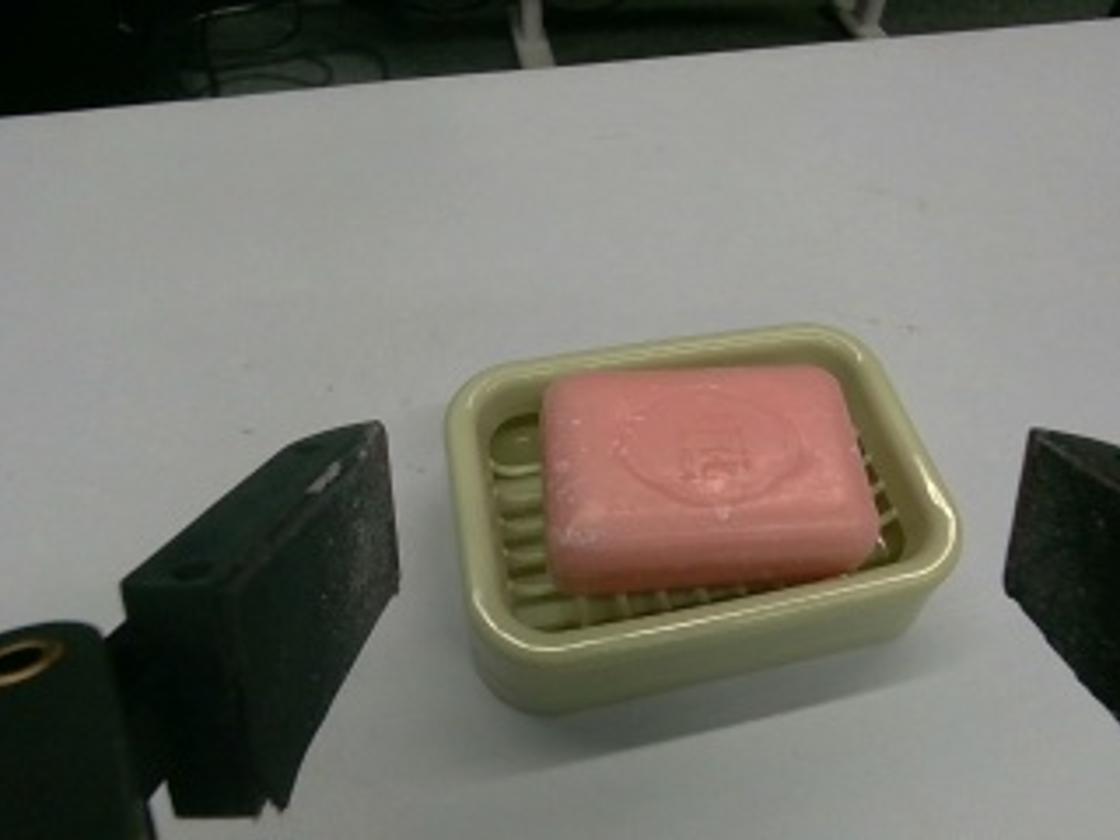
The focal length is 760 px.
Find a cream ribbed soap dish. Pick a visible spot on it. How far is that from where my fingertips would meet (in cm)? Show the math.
Where the fingertips would meet: pixel (695, 464), depth ≈ 11.2 cm
Cream ribbed soap dish: pixel (488, 411), depth ≈ 20.1 cm
Forward = object depth - fingertip depth = 20.1 - 11.2 = 8.9 cm
Right of the fingertips ≈ -4.6 cm
Down from the fingertips ≈ -0.9 cm
Distance = sqrt(forward^2 + right^2 + down^2) = sqrt(8.9^2 + (-4.6)^2 + (-0.9)^2) = 10.1 cm
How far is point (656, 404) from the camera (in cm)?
18.4
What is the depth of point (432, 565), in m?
0.205
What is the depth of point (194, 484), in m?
0.214
